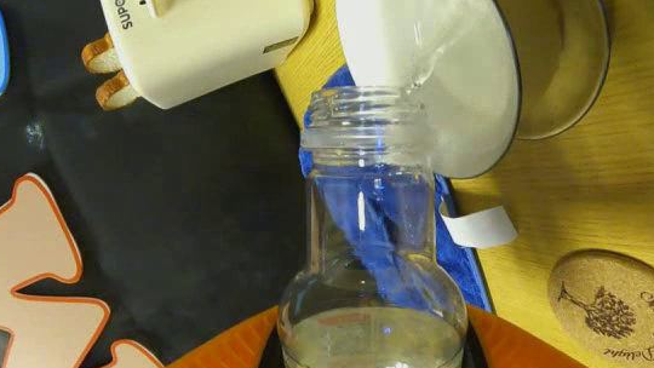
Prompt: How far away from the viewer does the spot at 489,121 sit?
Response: 0.102 m.

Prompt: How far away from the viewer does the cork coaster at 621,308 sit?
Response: 0.158 m.

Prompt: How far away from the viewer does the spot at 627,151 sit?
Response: 0.122 m.

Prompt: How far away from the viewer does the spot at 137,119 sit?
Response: 0.436 m.

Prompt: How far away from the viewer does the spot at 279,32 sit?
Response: 0.292 m.

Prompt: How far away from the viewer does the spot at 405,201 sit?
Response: 0.098 m.

